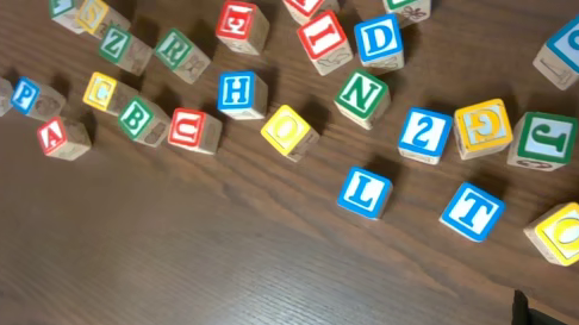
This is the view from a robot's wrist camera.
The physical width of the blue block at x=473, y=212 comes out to 31 millimetres.
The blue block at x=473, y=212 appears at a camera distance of 253 millimetres.
